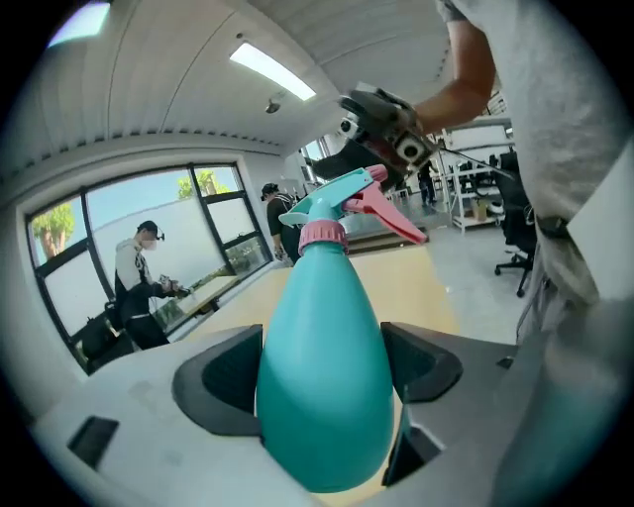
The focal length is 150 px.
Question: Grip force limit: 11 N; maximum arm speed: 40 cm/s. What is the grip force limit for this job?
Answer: 11 N

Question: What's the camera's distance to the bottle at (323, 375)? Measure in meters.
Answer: 0.06m.

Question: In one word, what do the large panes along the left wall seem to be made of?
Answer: Glass

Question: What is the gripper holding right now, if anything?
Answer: A teal spray bottle

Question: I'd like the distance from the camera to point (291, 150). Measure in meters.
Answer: 3.06m.

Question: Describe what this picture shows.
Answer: A gripper holds a teal spray bottle with a pink trigger above a pale table, in a bright workshop where several people are standing.

